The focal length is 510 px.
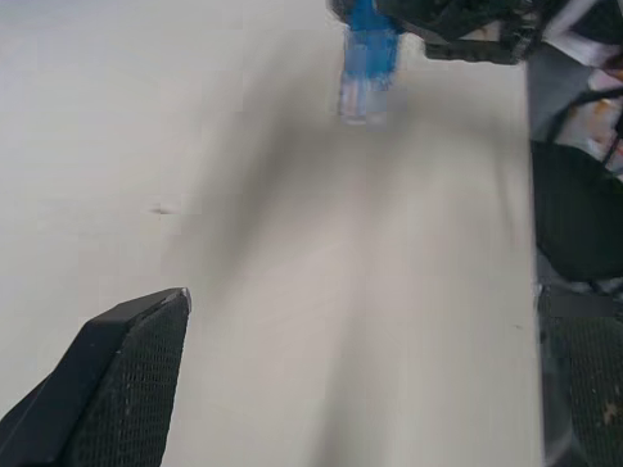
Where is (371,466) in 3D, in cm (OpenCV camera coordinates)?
(1.8, 7.2, 15.2)

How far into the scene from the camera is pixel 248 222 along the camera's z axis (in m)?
0.21

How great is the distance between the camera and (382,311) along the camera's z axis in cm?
19.7

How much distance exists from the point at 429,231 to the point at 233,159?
9.8cm

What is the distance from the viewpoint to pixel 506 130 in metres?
0.35

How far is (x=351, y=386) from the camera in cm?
16.9

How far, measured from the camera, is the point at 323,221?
0.22m

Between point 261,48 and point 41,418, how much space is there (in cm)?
28.8

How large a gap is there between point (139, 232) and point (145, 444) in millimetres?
119

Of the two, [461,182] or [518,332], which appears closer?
[518,332]

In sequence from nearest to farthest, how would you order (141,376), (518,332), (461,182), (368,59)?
(141,376)
(368,59)
(518,332)
(461,182)

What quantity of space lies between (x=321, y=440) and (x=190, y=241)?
3.40 inches

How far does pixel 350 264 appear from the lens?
0.688 feet

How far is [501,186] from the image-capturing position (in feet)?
0.97

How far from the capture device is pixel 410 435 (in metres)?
0.16

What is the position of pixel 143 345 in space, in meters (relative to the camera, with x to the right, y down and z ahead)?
(-0.026, 0.018, 0.080)

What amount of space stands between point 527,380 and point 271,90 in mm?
196

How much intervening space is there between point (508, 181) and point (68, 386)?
28.5cm

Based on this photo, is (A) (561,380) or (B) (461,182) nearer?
(A) (561,380)

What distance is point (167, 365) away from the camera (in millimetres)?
92

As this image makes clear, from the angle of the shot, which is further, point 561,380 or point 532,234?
point 532,234

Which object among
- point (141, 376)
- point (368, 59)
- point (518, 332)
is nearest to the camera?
point (141, 376)

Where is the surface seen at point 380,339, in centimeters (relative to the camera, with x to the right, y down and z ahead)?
(2.6, 3.9, 18.7)
